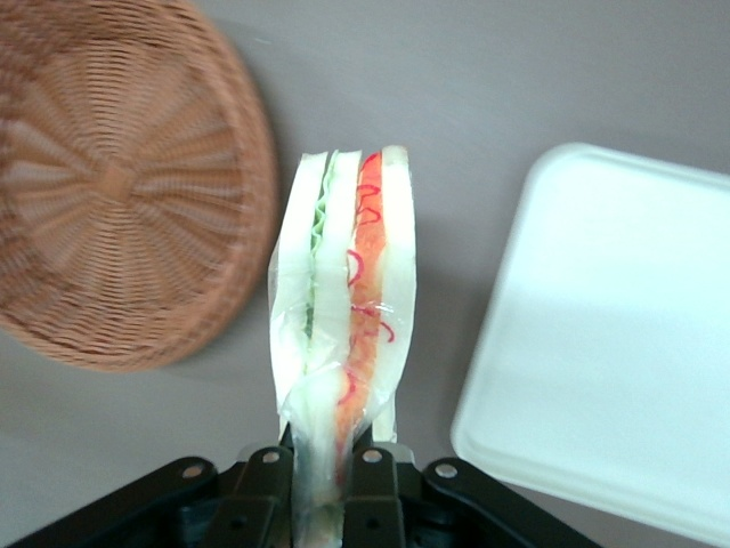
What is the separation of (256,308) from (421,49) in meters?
0.241

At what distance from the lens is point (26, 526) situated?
1.515 ft

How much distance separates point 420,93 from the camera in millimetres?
327

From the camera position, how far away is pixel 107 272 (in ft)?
1.226

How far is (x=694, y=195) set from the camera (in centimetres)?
30.9

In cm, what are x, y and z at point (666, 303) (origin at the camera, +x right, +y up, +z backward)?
(22.0, -1.7, -32.4)

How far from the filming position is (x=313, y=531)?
118 mm

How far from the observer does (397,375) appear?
13.4cm

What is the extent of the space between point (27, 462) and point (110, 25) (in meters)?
0.422

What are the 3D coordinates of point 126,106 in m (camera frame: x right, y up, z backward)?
(-0.192, 0.137, -0.348)

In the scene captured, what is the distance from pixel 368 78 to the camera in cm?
33.0

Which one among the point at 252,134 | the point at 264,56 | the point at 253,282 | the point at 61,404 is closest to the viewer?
the point at 252,134

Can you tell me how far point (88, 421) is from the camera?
0.427 meters

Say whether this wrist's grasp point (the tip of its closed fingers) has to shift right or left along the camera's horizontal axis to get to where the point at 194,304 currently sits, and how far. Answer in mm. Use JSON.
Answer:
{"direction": "left", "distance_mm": 127}

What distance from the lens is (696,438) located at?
339 mm

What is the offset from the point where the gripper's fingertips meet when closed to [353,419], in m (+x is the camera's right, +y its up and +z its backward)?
(0.008, 0.012, 0.037)

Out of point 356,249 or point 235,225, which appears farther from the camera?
point 235,225

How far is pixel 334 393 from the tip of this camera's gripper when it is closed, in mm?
41

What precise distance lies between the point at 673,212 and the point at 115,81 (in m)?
0.431

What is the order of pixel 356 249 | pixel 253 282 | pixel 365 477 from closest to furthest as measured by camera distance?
pixel 365 477 < pixel 356 249 < pixel 253 282

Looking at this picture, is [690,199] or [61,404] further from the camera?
[61,404]

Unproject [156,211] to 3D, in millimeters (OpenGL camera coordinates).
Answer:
(-172, 55, -358)

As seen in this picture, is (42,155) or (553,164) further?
(42,155)

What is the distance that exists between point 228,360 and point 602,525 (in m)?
0.346

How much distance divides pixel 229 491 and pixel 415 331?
10.36 inches

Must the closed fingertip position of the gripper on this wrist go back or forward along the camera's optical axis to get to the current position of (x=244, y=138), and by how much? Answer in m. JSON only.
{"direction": "forward", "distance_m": 0.140}

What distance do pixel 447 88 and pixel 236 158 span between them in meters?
0.166
